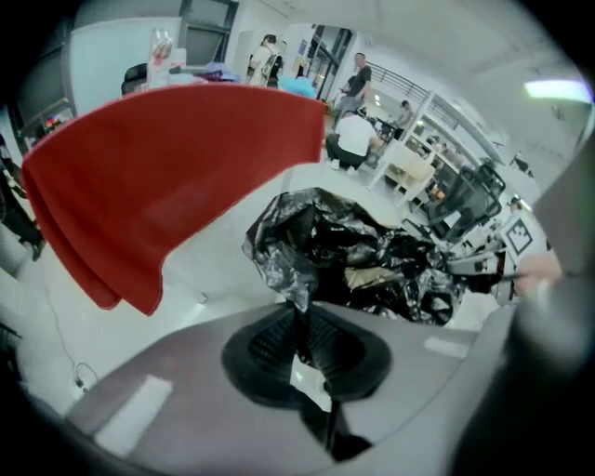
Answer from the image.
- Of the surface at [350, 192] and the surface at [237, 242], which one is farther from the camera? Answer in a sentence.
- From the camera's viewpoint, the farther of the surface at [237, 242] and the surface at [350, 192] is the surface at [350, 192].
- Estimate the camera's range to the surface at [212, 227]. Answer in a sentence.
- The distance between the lens and the surface at [212, 227] is 34.5 inches.
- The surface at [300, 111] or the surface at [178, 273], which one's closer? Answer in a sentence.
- Looking at the surface at [178, 273] and the surface at [300, 111], what sits nearer the lens is the surface at [300, 111].
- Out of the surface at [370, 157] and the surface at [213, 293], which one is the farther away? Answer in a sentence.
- Checking the surface at [370, 157] against the surface at [213, 293], the farther from the camera turns out to be the surface at [370, 157].
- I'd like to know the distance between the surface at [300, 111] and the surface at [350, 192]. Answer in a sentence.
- The direct distance between the surface at [300, 111] and the surface at [350, 192] works out to 56.5 inches.
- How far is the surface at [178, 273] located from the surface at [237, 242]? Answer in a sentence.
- From the surface at [178, 273] to the surface at [237, 242] it is 15.9 inches.
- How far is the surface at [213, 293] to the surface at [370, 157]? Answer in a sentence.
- The surface at [213, 293] and the surface at [370, 157] sit about 132.5 inches from each other.
